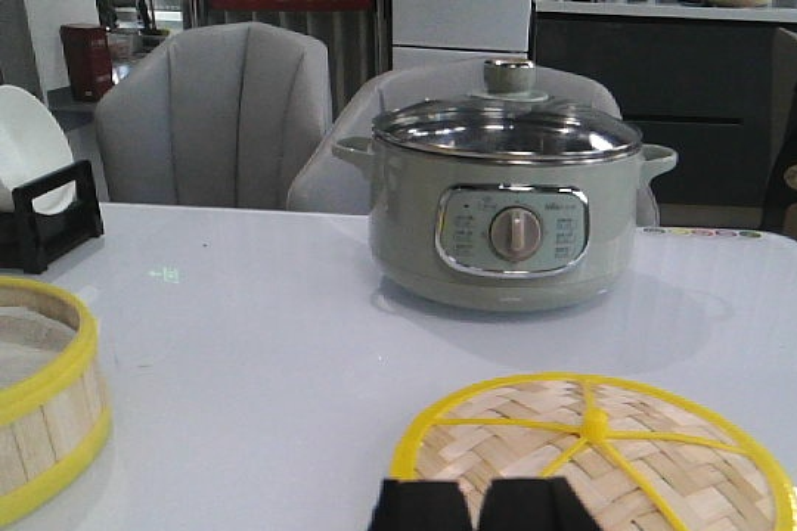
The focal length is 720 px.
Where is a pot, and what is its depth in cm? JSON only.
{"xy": [505, 207], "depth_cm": 55.0}
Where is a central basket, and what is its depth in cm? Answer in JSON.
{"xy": [45, 390], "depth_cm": 37.5}
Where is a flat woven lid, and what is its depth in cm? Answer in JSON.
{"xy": [620, 472], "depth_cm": 36.7}
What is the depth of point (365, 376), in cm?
52.2
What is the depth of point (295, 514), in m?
0.385
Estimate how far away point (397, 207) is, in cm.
59.6
